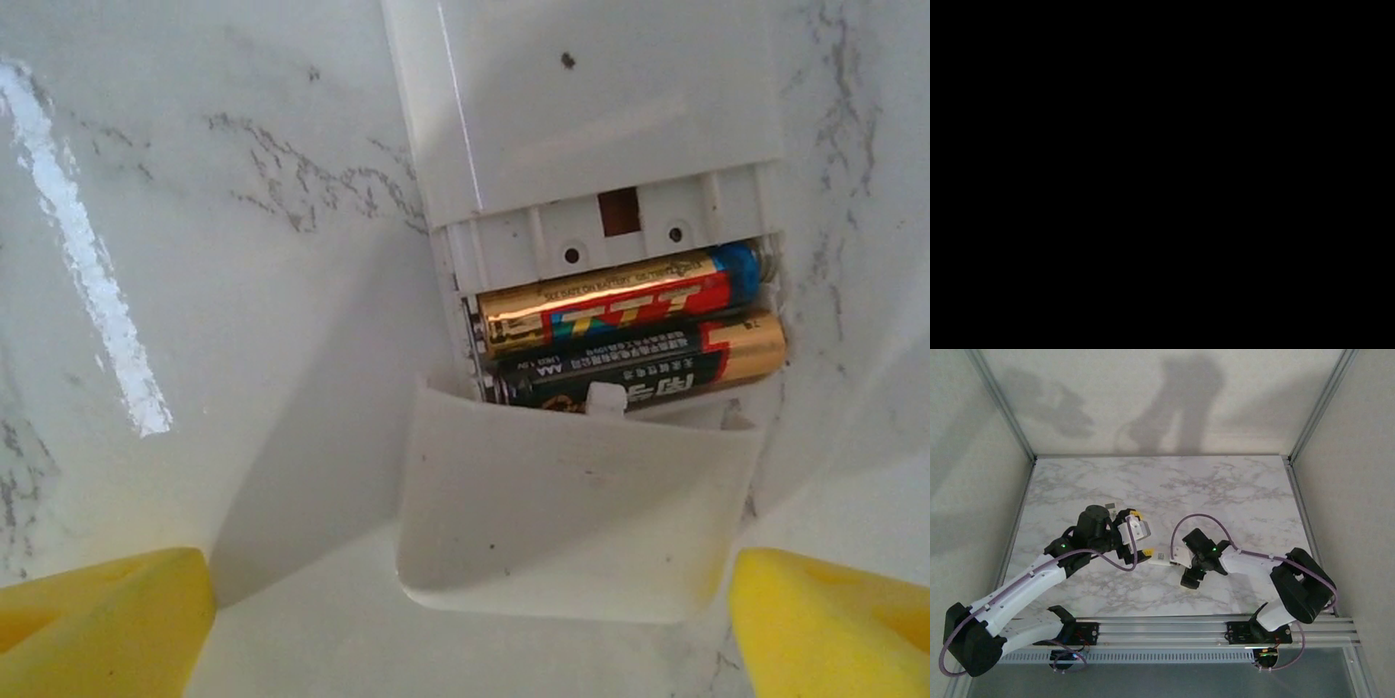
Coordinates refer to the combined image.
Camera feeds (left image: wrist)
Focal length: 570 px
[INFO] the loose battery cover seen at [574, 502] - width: 30mm
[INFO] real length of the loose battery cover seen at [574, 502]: 48mm
